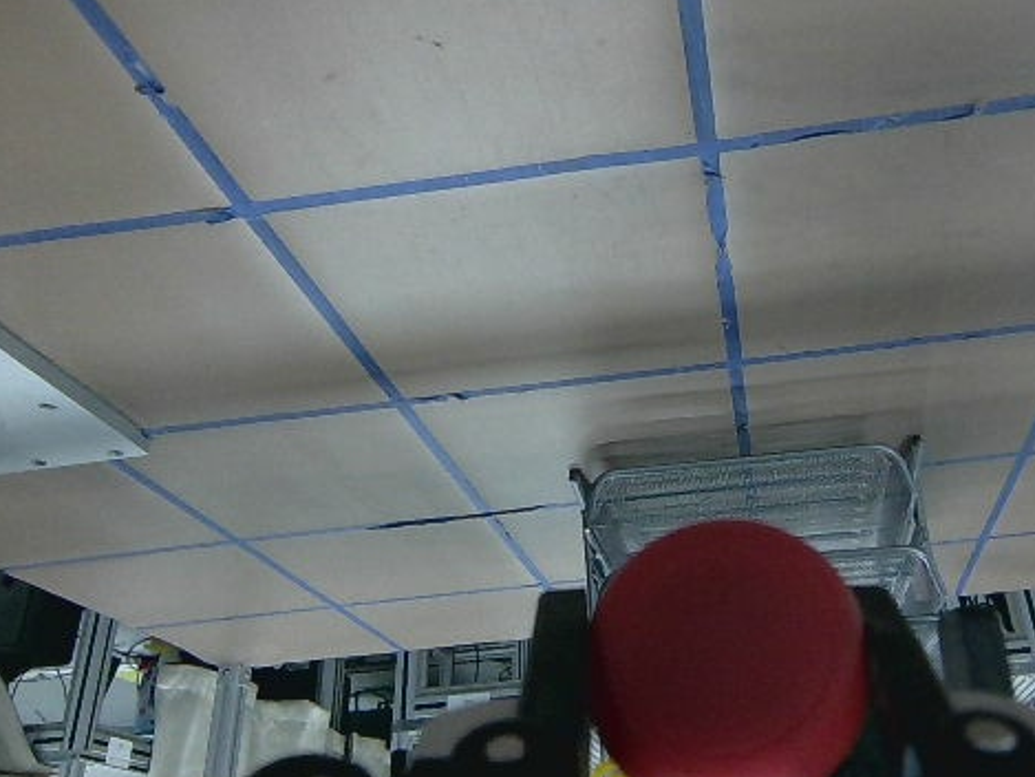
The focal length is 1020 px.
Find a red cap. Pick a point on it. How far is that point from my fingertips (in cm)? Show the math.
Where the fingertips would meet: at (711, 646), depth ≈ 16.0 cm
Red cap: at (727, 630), depth ≈ 13.1 cm
Forward = object depth − fingertip depth = 13.1 − 16.0 = -2.9 cm
Right of the fingertips ≈ 0.0 cm
Down from the fingertips ≈ -1.3 cm
Distance = √(forward² + right² + down²) = √((-2.9)² + 0.0² + (-1.3)²) = 3.2 cm
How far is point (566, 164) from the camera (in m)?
0.516
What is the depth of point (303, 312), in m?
0.621
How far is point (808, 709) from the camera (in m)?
0.124
